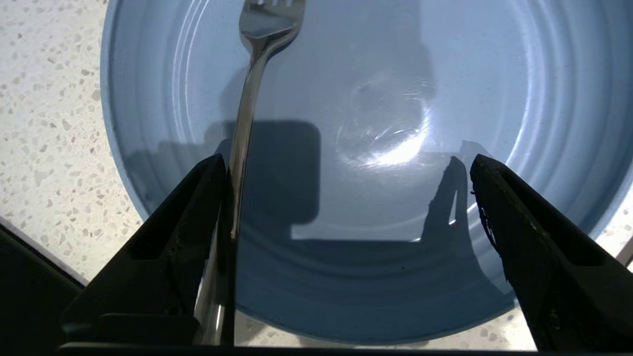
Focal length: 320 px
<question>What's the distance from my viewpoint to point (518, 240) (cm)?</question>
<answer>8.6</answer>
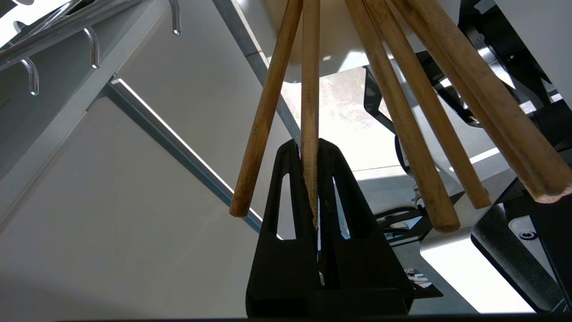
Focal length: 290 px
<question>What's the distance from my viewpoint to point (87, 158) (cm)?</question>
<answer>33.8</answer>
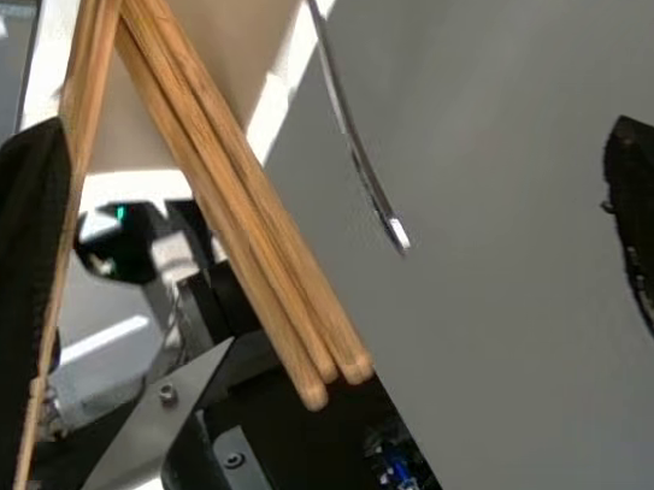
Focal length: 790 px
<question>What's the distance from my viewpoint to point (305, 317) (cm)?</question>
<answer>22.5</answer>
